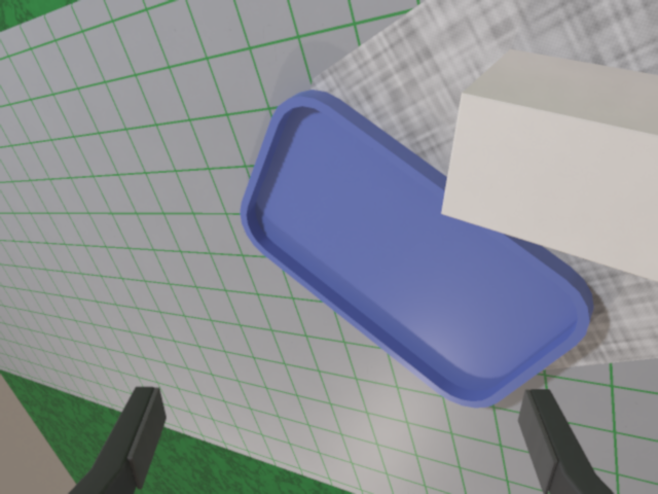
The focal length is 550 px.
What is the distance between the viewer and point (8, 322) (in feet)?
3.50

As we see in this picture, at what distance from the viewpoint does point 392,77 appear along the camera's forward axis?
38.3cm

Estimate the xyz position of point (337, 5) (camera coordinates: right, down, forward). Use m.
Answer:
(0.006, -0.165, 0.377)

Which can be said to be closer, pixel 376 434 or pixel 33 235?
pixel 376 434

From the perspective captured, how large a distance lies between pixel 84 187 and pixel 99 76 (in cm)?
17.0

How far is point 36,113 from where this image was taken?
0.64 metres

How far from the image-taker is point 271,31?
415mm

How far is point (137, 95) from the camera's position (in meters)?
0.53

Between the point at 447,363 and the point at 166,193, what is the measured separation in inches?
13.30

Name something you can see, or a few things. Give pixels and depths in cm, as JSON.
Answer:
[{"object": "tray", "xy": [406, 255], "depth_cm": 45.4}, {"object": "box", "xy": [560, 159], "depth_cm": 26.3}]

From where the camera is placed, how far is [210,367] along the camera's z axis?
29.01 inches

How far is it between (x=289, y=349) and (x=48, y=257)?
1.439ft

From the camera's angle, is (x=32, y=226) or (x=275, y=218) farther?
(x=32, y=226)

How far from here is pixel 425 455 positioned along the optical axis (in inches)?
23.12

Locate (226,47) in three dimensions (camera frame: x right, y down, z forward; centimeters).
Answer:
(-8.3, -16.1, 44.5)

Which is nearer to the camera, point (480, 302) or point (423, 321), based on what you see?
point (480, 302)

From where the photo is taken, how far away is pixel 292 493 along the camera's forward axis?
2.69 meters

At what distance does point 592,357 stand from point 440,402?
0.533 ft
